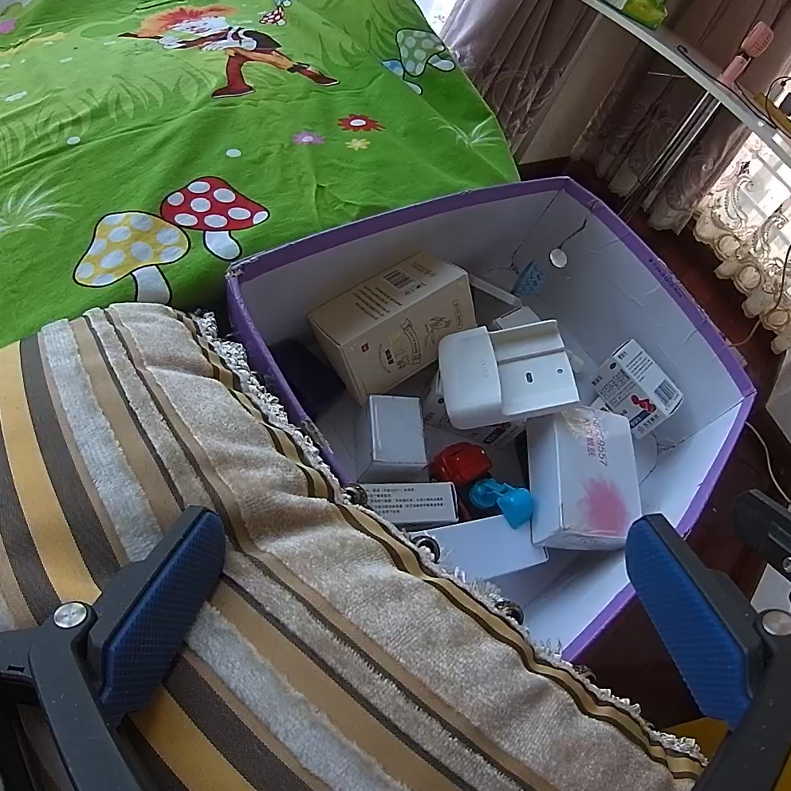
Physically, the beige carton is about 4.0 inches in length.
Width-wise, the beige carton comes in at 2.7 inches.
From the camera's viewpoint, the farther of the green cartoon sheet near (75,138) and the striped cushion is the green cartoon sheet.
Looking through the camera, the beige carton is about 11.4 inches away.
